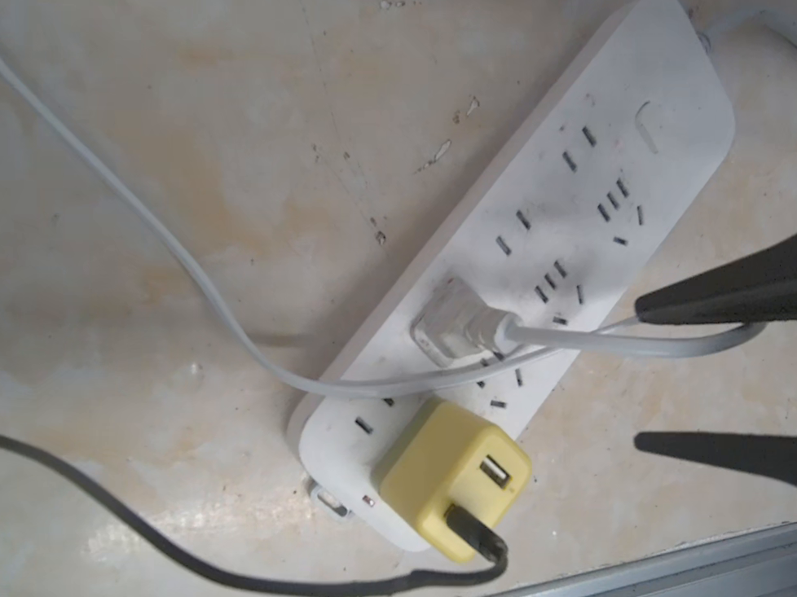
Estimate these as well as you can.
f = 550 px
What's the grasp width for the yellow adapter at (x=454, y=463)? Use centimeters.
That'd be about 4.7 centimeters.
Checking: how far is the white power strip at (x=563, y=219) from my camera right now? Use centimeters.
22.5 centimeters, roughly.
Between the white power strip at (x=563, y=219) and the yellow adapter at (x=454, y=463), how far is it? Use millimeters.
They're about 111 millimeters apart.
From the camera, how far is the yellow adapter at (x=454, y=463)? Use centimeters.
That's 17.7 centimeters.
